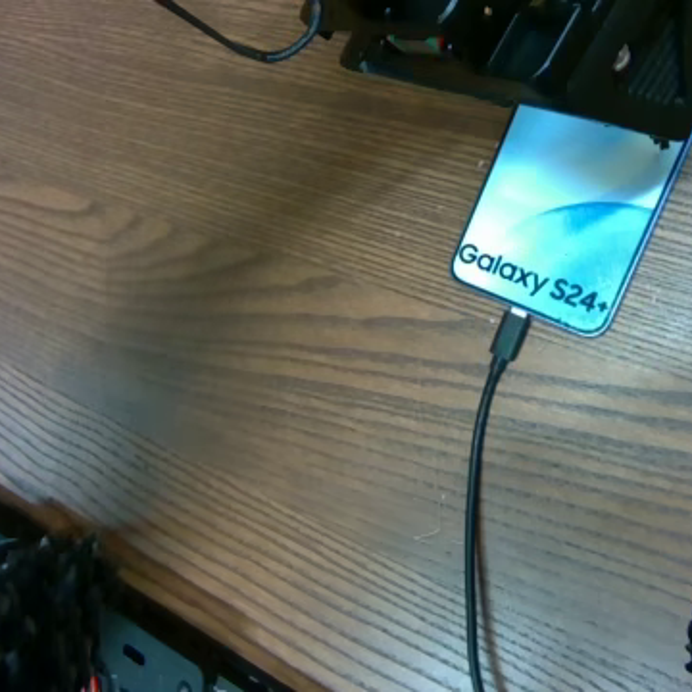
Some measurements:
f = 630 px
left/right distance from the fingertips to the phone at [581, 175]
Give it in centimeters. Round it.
7 right
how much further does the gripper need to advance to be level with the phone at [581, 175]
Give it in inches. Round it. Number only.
8
